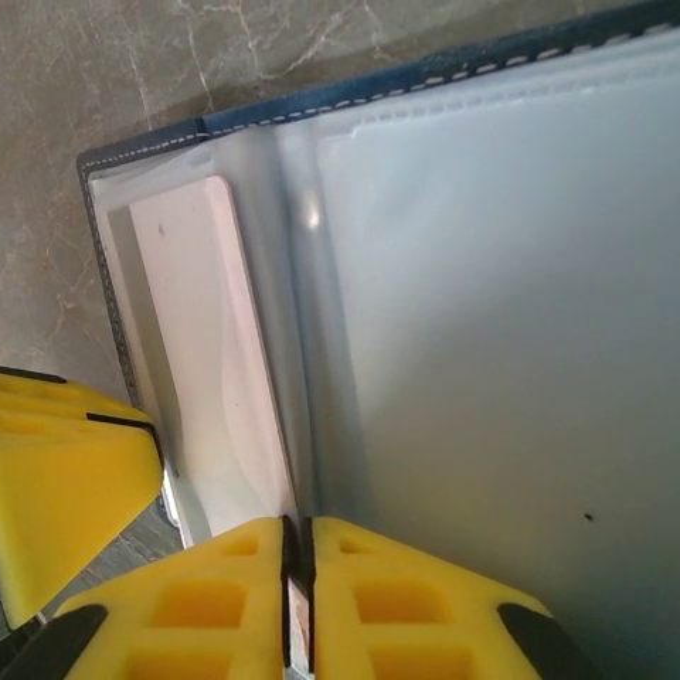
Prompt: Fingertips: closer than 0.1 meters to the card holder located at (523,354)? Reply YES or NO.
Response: YES.

